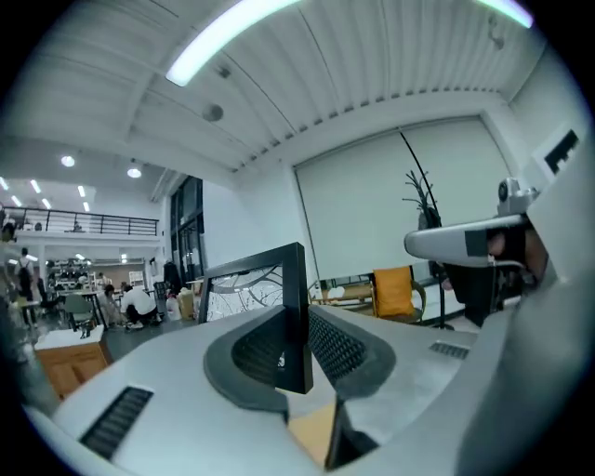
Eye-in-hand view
is point column 399, row 198 behind point column 248, row 175 depth-wise
Return a boolean.
False
What is the depth value of point column 289, row 239, in feet? Just the number.
6.6
Give me the depth of point column 422, row 215. (Unit: feet) Just the number.
3.9
Would you say point column 268, row 159 lies more than 3 ft from where the camera is? Return a boolean.
True
Is point column 328, row 110 further back in the scene than point column 390, row 291? Return a boolean.
True
distance from point column 422, row 215 to point column 328, row 110, in feet? Just the number.
5.8
